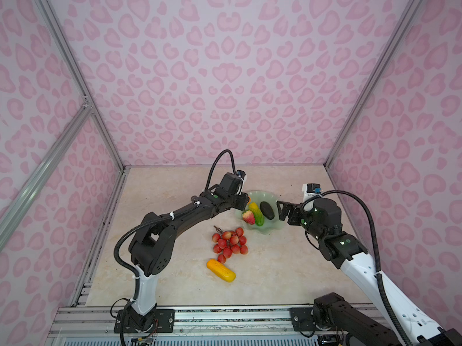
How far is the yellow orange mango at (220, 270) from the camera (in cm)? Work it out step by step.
Edges: (207, 260), (234, 279)
Physical span ≈ 12.4 cm
Span in pixels = sqrt((234 - 207)^2 + (279 - 260)^2) = 33 px
Focal length ≈ 220 px
Depth = focal length * physical span / span in pixels = 220 * 12.4 / 33 = 82.7 cm
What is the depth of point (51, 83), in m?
0.76
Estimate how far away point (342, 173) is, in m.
1.16
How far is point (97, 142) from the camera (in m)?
1.04
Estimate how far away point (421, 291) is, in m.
0.73
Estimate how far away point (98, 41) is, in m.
0.79
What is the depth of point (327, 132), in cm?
111.1
